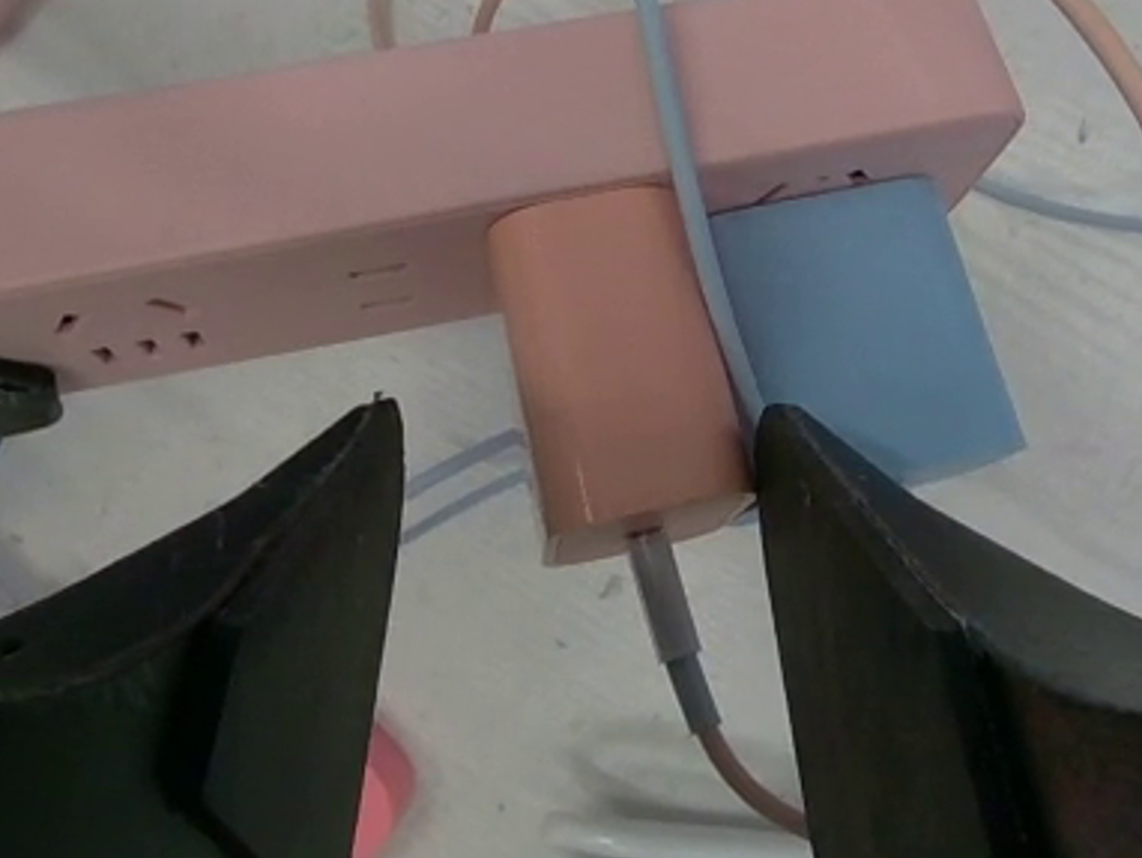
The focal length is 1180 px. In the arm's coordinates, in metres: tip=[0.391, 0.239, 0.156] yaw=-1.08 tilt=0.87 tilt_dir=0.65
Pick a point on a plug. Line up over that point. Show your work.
Plug: at (623, 378)
Spot straight below the gripper: (578, 432)
Offset right in the picture ≈ 0.006 m
Offset up in the picture ≈ 0.007 m
Picture right, in the arm's axes = (cos(yaw), sin(yaw)) = (cos(-1.08), sin(-1.08)) = (0.471, -0.882)
Picture up, in the arm's axes = (-sin(yaw), cos(yaw)) = (0.882, 0.471)
Move = offset right * picture right + offset up * picture up = 0.006 * (0.471, -0.882) + 0.007 * (0.882, 0.471) = (0.009, -0.002) m
Target = tip + move = (0.391, 0.239) + (0.009, -0.002) = (0.400, 0.237) m
Distance to move = sqrt(0.009^2 + (-0.002)^2) = 0.009 m
Lined up already (within 0.02 m)? 0.009 < 0.02, so yes
